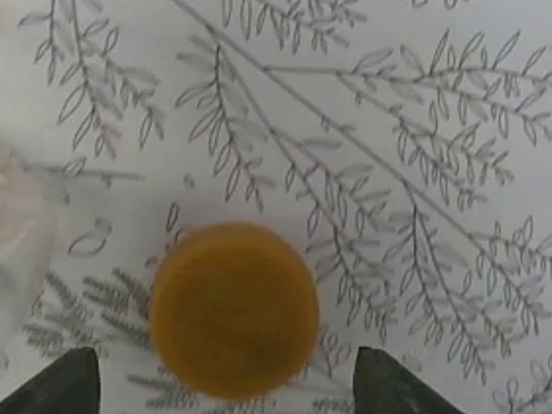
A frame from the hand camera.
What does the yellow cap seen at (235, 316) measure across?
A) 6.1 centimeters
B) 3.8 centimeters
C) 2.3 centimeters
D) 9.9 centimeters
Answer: B
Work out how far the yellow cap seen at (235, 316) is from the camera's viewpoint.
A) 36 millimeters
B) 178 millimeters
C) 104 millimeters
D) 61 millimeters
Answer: B
